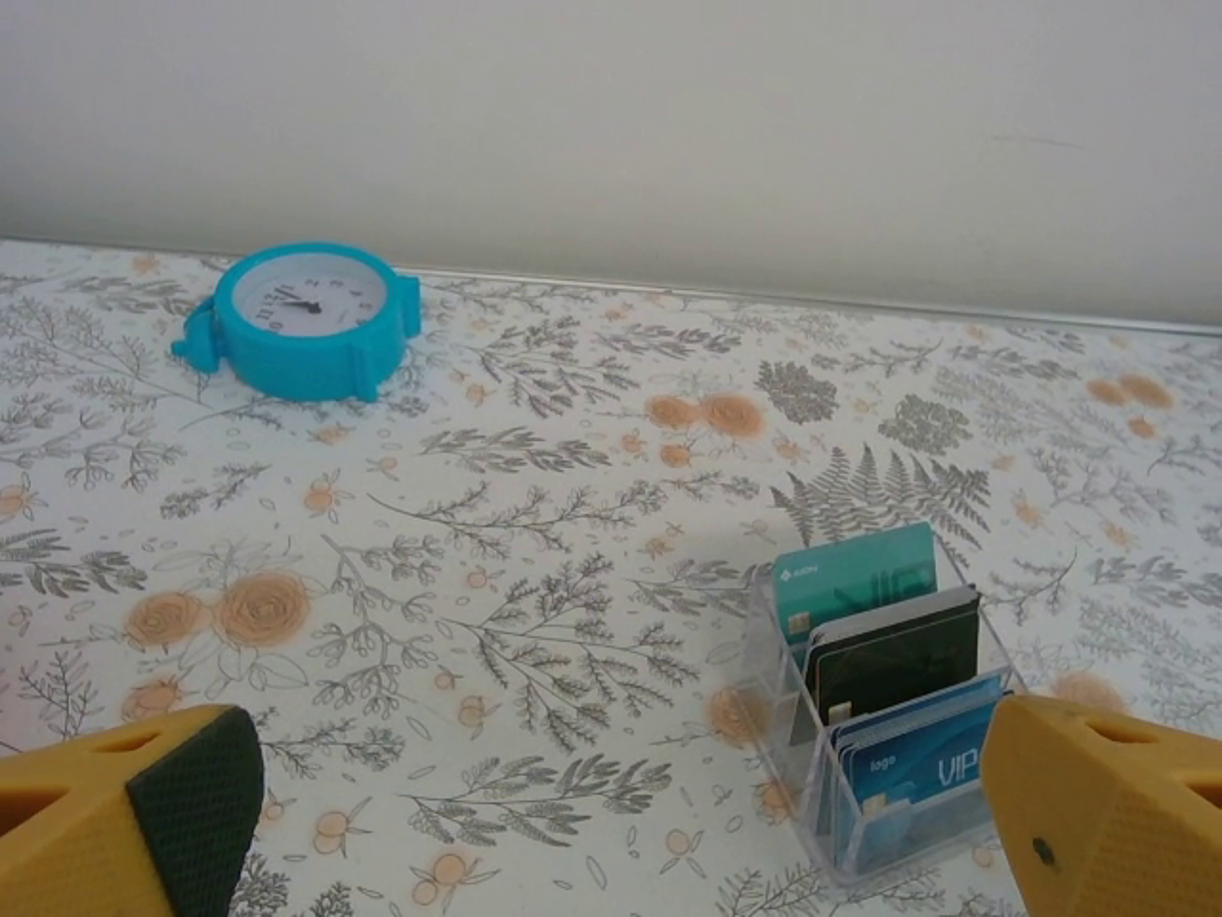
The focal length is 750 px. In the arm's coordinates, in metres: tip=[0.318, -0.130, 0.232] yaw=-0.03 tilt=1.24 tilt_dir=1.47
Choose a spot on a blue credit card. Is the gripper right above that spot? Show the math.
Blue credit card: pixel (913, 765)
Spot straight below the gripper: below the image
Offset right in the image: about 0.152 m
Offset up in the image: about 0.086 m
Image right, in the arm's axes = (cos(yaw), sin(yaw)) = (cos(-0.03), sin(-0.03)) = (1.000, -0.030)
Image up, in the arm's axes = (-sin(yaw), cos(yaw)) = (0.030, 1.000)
Move = offset right * image right + offset up * image up = 0.152 * (1.000, -0.030) + 0.086 * (0.030, 1.000) = (0.155, 0.081) m
Goal = tip + move = (0.318, -0.130) + (0.155, 0.081) = (0.473, -0.049) m
Length of the move = sqrt(0.155^2 + 0.081^2) = 0.175 m
Lined up (within 0.02 m)? 0.175 >= 0.02, so no
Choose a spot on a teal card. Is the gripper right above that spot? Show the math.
Teal card: pixel (825, 583)
Spot straight below the gripper: below the image
Offset right in the image: about 0.120 m
Offset up in the image: about 0.153 m
Image right, in the arm's axes = (cos(yaw), sin(yaw)) = (cos(-0.03), sin(-0.03)) = (1.000, -0.030)
Image up, in the arm's axes = (-sin(yaw), cos(yaw)) = (0.030, 1.000)
Move = offset right * image right + offset up * image up = 0.120 * (1.000, -0.030) + 0.153 * (0.030, 1.000) = (0.125, 0.149) m
Goal = tip + move = (0.318, -0.130) + (0.125, 0.149) = (0.443, 0.019) m
Length of the move = sqrt(0.125^2 + 0.149^2) = 0.194 m
Lined up (within 0.02 m)? 0.194 >= 0.02, so no
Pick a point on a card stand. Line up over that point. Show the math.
Card stand: pixel (863, 849)
Spot straight below the gripper: below the image
Offset right in the image: about 0.129 m
Offset up in the image: about 0.057 m
Image right, in the arm's axes = (cos(yaw), sin(yaw)) = (cos(-0.03), sin(-0.03)) = (1.000, -0.030)
Image up, in the arm's axes = (-sin(yaw), cos(yaw)) = (0.030, 1.000)
Move = offset right * image right + offset up * image up = 0.129 * (1.000, -0.030) + 0.057 * (0.030, 1.000) = (0.131, 0.053) m
Goal = tip + move = (0.318, -0.130) + (0.131, 0.053) = (0.449, -0.077) m
Length of the move = sqrt(0.131^2 + 0.053^2) = 0.141 m
Lined up to begin with (within 0.02 m)? 0.141 >= 0.02, so no
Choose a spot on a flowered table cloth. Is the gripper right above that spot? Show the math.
Flowered table cloth: pixel (464, 593)
Spot straight below the gripper: below the image
Offset right in the image: about -0.036 m
Offset up in the image: about 0.173 m
Image right, in the arm's axes = (cos(yaw), sin(yaw)) = (cos(-0.03), sin(-0.03)) = (1.000, -0.030)
Image up, in the arm's axes = (-sin(yaw), cos(yaw)) = (0.030, 1.000)
Move = offset right * image right + offset up * image up = -0.036 * (1.000, -0.030) + 0.173 * (0.030, 1.000) = (-0.031, 0.174) m
Goal = tip + move = (0.318, -0.130) + (-0.031, 0.174) = (0.287, 0.044) m
Length of the move = sqrt((-0.031)^2 + 0.174^2) = 0.177 m
Lined up (within 0.02 m)? 0.177 >= 0.02, so no
